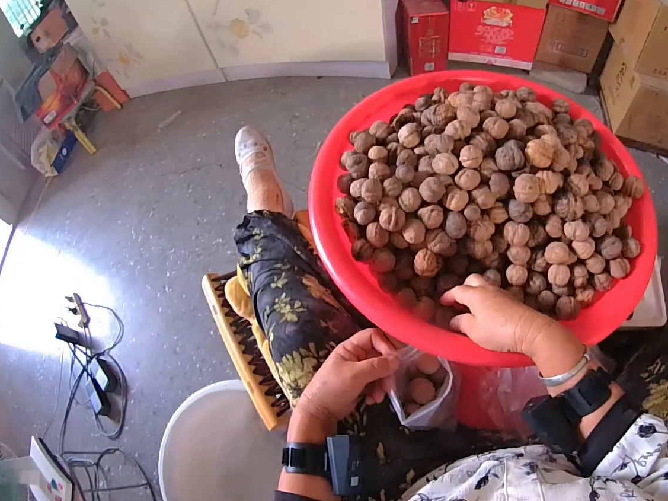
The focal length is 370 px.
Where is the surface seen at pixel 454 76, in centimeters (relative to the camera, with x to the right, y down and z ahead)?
(20.2, -33.0, 60.1)

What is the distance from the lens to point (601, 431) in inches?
10.03

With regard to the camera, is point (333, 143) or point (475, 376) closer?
point (475, 376)

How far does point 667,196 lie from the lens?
886 mm

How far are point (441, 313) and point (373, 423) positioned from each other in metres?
0.177

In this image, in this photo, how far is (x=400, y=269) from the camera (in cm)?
49.6

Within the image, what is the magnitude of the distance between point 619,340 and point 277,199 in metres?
0.787

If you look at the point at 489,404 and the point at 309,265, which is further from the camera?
the point at 309,265

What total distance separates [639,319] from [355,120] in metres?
0.626

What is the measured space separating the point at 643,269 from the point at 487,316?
0.262 metres

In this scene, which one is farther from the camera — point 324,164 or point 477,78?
point 477,78

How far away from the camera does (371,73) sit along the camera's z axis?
4.334ft

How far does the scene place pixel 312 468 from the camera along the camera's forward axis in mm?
350

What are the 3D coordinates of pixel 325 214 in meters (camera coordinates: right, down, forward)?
(-0.013, -0.049, 0.503)

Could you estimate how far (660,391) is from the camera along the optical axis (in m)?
0.358

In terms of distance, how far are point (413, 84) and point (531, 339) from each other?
0.482 m

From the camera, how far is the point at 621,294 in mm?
374

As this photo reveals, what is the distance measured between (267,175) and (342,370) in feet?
1.666

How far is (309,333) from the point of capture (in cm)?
47.5

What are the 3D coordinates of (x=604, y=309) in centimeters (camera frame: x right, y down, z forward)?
(35.3, 7.2, 38.1)

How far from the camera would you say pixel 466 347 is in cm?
38.2
